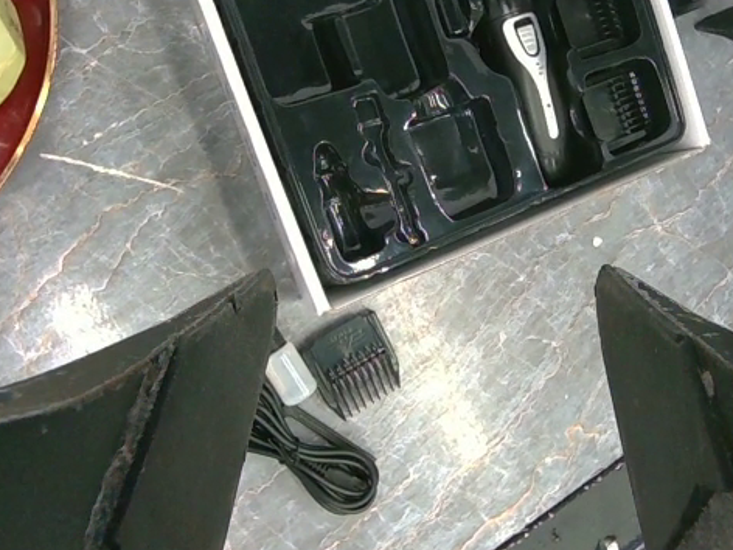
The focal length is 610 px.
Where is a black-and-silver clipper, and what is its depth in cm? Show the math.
Location: (511, 39)
Edges: (480, 48), (541, 29)
Size in pixels = sqrt((541 - 480)**2 + (48 - 29)**2) = 64 px
Actual size ~ 3.9 cm
Distance = focal length * actual size / size in pixels = 610 * 3.9 / 64 = 37.2 cm
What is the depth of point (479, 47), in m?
0.35
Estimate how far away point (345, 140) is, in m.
0.31
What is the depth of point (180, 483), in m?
0.09
